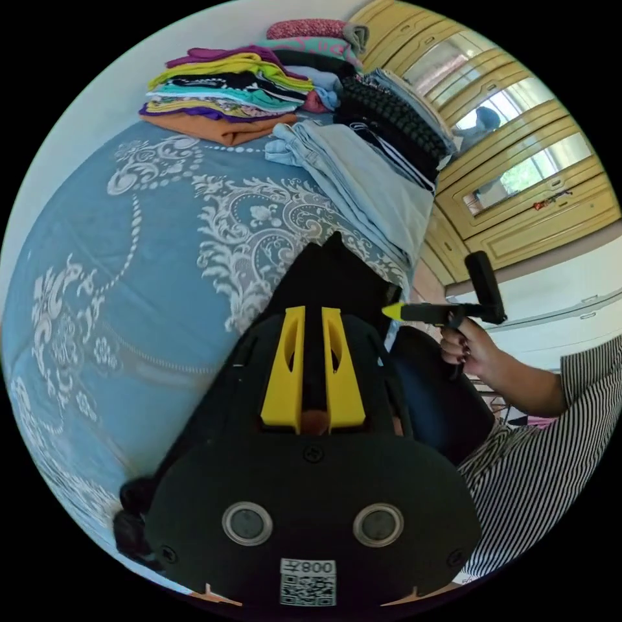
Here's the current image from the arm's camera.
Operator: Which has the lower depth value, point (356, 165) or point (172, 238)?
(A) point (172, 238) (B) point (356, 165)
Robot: A
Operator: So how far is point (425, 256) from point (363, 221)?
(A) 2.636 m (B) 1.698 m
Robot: B
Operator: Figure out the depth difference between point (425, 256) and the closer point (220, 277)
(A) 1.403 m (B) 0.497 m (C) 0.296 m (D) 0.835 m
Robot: A
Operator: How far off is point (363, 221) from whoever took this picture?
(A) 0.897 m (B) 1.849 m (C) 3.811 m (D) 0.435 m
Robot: D
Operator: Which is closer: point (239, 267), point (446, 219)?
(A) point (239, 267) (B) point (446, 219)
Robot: A
